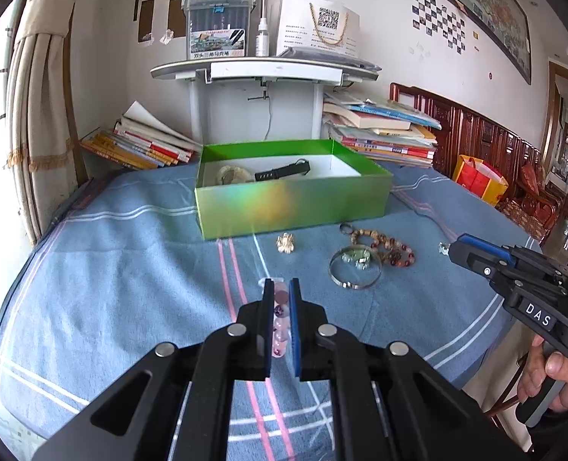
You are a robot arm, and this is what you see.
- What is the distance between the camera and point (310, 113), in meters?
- I'd estimate 0.667 meters.
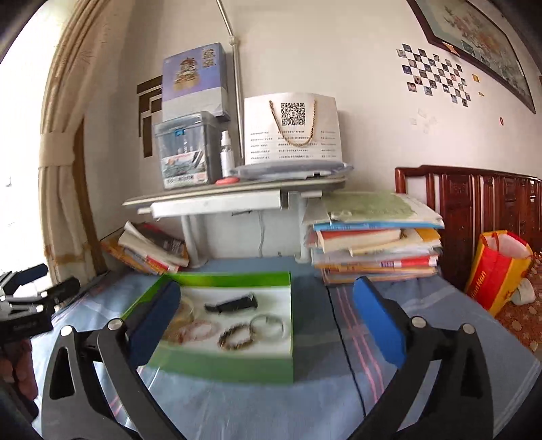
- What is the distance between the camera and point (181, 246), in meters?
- I'd estimate 0.627 meters.
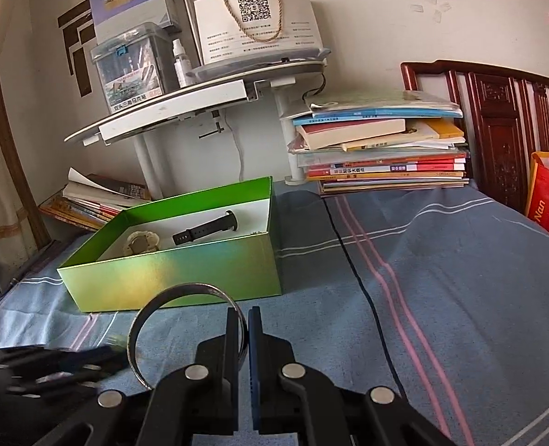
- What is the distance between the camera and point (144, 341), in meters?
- I'd estimate 0.253 meters.
